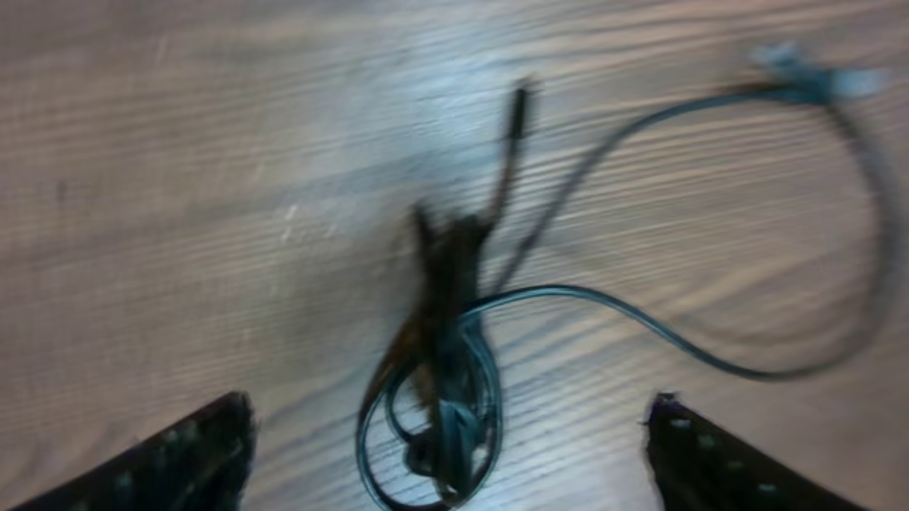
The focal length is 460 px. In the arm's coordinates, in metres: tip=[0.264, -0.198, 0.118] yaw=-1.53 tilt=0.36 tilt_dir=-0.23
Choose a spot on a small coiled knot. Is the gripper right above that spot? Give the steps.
Small coiled knot: at (453, 354)
Where the gripper would land: (427, 297)
Error right in the image ≈ 0.012 m
Error up in the image ≈ -0.025 m
Image right, in the arm's axes = (cos(yaw), sin(yaw)) = (cos(-1.53), sin(-1.53)) = (0.041, -0.999)
Image up, in the arm's axes = (-sin(yaw), cos(yaw)) = (0.999, 0.041)
Move = error right * image right + error up * image up = 0.012 * (0.041, -0.999) + (-0.025) * (0.999, 0.041) = (-0.024, -0.013) m
Goal = tip + move = (0.264, -0.198) + (-0.024, -0.013) = (0.240, -0.211) m
Length of the move = sqrt((-0.024)^2 + (-0.013)^2) = 0.027 m
Lined up (within 0.02 m)? 0.027 >= 0.02, so no
